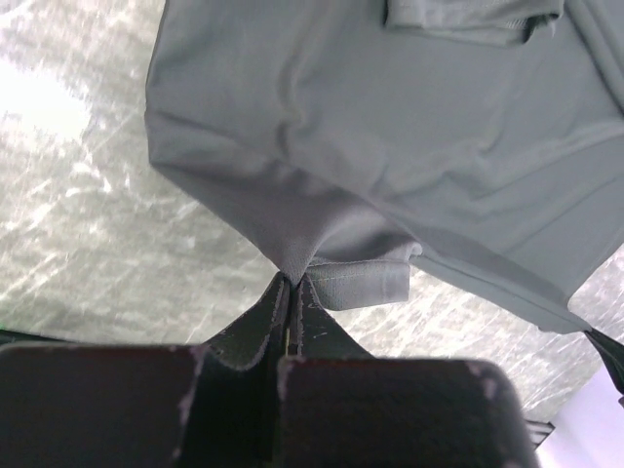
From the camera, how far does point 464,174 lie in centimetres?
33.0

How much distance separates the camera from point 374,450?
0.029 meters

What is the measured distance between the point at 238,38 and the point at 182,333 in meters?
0.218

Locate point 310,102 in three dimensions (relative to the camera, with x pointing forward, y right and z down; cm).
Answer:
(25.1, 0.0, -8.8)

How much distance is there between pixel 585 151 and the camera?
15.00 inches

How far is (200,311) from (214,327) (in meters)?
0.022

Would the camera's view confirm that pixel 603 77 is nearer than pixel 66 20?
No

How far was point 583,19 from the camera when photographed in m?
0.298

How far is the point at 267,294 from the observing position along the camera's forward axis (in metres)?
0.117

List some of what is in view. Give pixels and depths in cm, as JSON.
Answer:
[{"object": "cloth", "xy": [370, 146], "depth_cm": 28.3}]

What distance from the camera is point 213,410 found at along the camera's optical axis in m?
0.043

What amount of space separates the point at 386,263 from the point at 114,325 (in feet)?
0.668

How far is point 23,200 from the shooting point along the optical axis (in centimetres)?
21.6

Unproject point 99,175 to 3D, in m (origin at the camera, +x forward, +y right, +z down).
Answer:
(0.225, -0.125, -0.037)

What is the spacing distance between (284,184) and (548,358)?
551 millimetres

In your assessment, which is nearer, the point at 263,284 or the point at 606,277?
the point at 263,284

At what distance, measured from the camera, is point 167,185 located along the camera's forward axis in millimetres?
243

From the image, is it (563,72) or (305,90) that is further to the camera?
(563,72)
